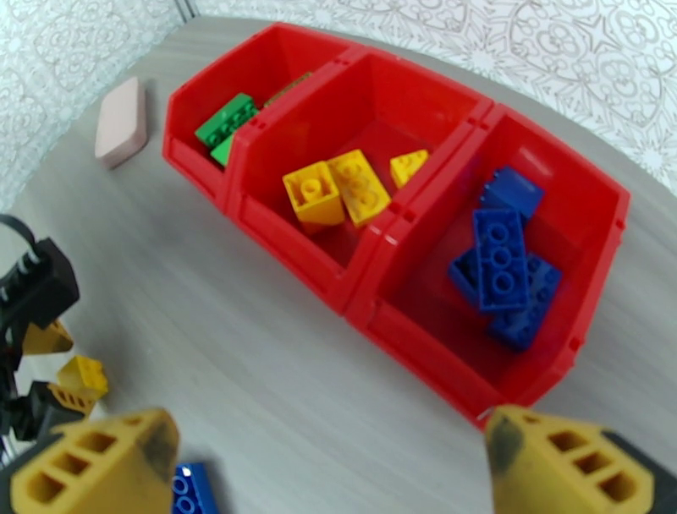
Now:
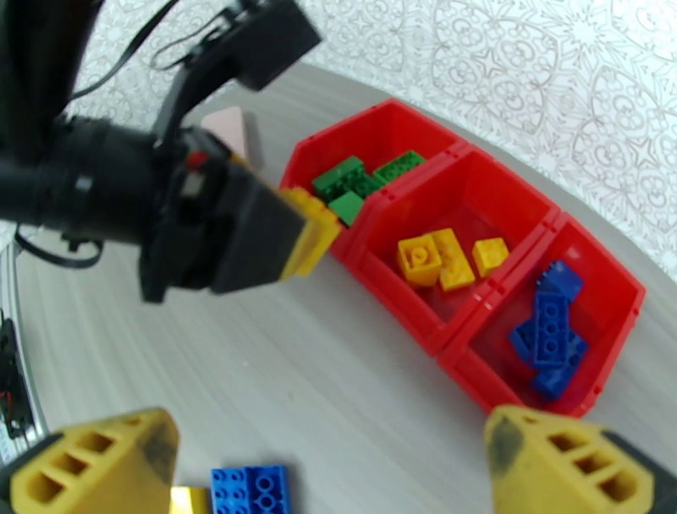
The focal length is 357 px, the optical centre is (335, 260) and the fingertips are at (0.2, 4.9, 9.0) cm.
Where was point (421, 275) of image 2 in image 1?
[315, 212]
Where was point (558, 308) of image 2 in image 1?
[507, 230]
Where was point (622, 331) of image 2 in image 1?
[605, 251]
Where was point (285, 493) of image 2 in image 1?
[202, 495]
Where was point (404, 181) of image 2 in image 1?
[280, 103]
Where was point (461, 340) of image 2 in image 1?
[367, 290]
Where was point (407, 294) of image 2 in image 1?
[295, 240]
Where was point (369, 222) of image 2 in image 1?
[240, 161]
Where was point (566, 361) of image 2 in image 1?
[531, 299]
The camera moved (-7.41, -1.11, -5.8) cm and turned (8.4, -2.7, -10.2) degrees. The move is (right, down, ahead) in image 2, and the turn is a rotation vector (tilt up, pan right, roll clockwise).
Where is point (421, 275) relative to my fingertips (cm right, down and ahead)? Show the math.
Same point in image 1: (315, 212)
Lens distortion: small
Corrected for the turn = (315, 212) rotated by (-8.4, 2.7, 10.2) degrees = (336, 263)
Parallax in x = 336 - 421 = -85 px
Pixels from centre = 336 - 335 = 1 px
Depth = (focal length * move right - pixels from centre * move ahead) / parallax = (357 * (-7.41) - 1 * (-5.8)) / (-85) = (-2645.37 - (-5.8)) / (-85) = -2639.57 / (-85) = 31.1 cm
Right of the camera: about 7.7 cm
Down from the camera: about 1.4 cm
From the fingertips = (right, down, depth) - fingertips = (7.7, 1.4, 31.1) - (0.2, 4.9, 9.0) = (7.5, -3.5, 22.1) cm
Would the fingertips close on that exact spot? no
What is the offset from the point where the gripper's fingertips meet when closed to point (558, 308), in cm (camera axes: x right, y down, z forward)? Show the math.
Same point in image 1: (507, 230)
Lens distortion: too large to triangulate
Estimated depth: about 26.1 cm
Right of the camera: about 19.5 cm
Down from the camera: about 4.3 cm
From the fingertips = (right, down, depth) - fingertips = (19.5, 4.3, 26.1) - (0.2, 4.9, 9.0) = (19.3, -0.6, 17.1) cm
Would the fingertips close on that exact spot? no
